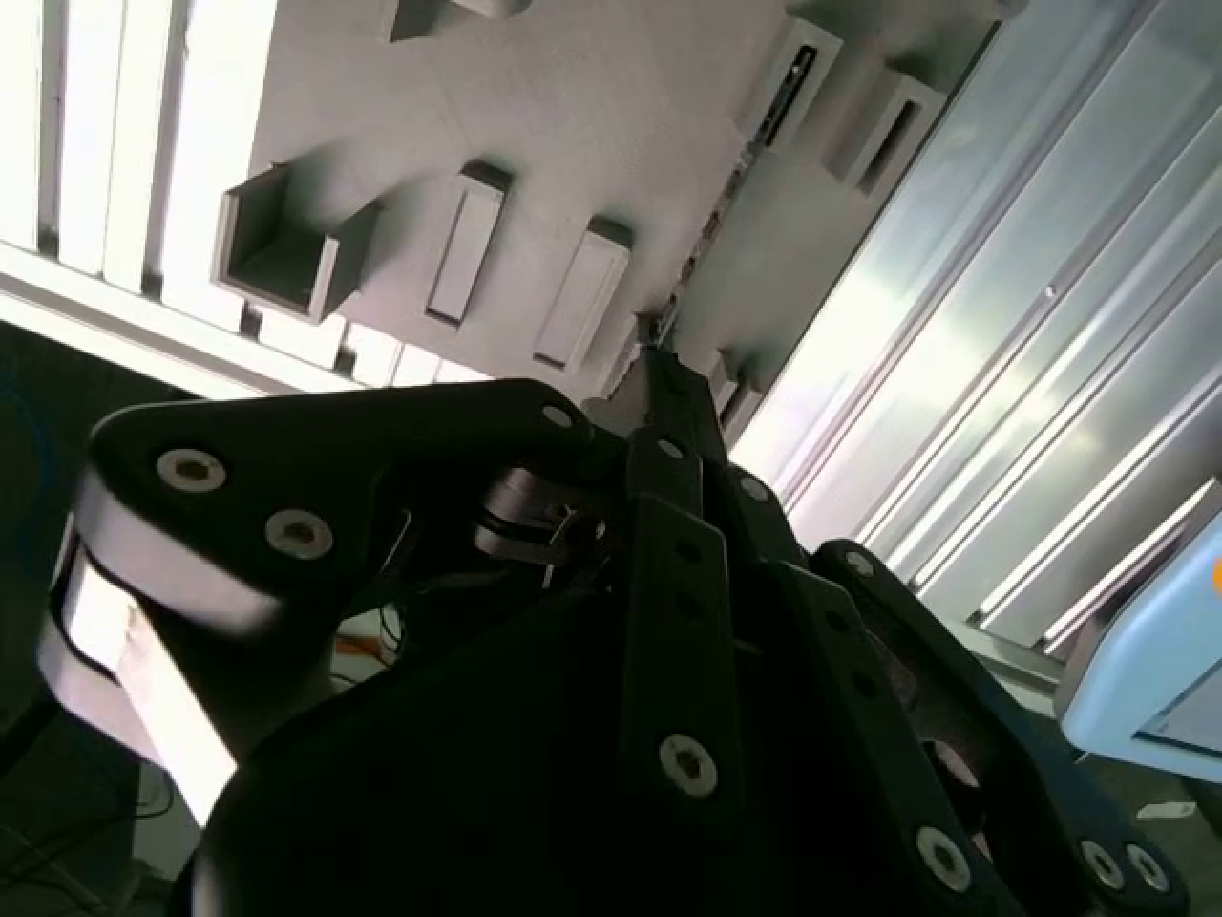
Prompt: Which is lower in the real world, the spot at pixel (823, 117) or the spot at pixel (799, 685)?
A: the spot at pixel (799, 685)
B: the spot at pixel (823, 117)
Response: B: the spot at pixel (823, 117)

